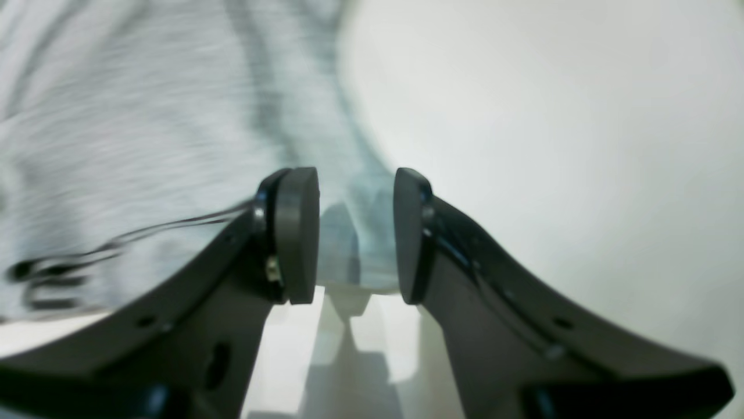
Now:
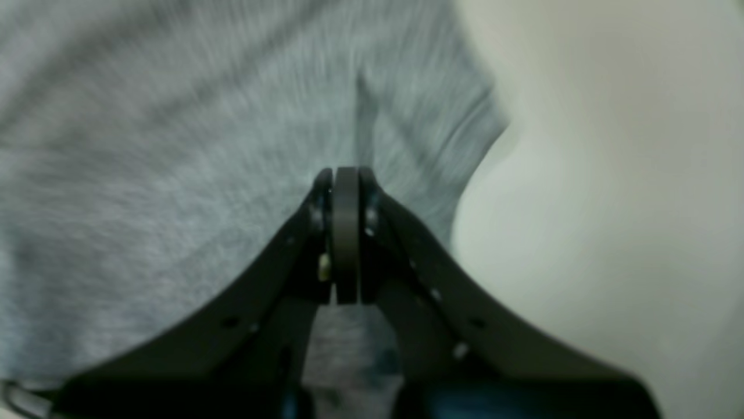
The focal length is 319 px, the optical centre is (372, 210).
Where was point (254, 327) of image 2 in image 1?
on the gripper
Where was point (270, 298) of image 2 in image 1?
on the gripper
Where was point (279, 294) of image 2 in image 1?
on the gripper
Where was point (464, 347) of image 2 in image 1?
on the gripper
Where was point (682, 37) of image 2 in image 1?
out of view
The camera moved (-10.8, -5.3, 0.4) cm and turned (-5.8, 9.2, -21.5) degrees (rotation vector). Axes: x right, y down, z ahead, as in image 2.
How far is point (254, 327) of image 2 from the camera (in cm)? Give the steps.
In image 1: it moves with the camera, so can't triangulate
Estimated depth ≈ 5.6 cm
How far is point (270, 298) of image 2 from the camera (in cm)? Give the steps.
In image 1: it moves with the camera, so can't triangulate
Estimated depth ≈ 6.4 cm
